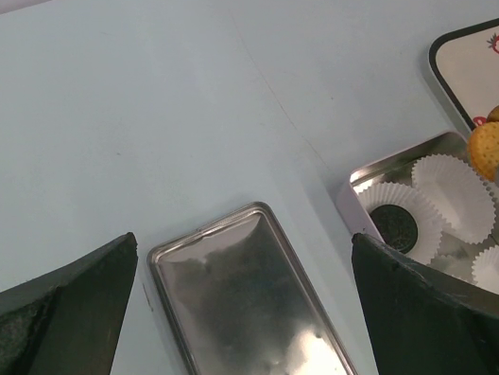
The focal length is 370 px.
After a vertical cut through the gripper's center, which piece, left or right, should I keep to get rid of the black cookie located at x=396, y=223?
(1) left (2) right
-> 1
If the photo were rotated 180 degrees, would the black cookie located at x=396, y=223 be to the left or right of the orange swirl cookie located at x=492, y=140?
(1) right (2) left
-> 1
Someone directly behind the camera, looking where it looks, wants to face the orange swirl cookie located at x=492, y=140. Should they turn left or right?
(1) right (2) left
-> 1
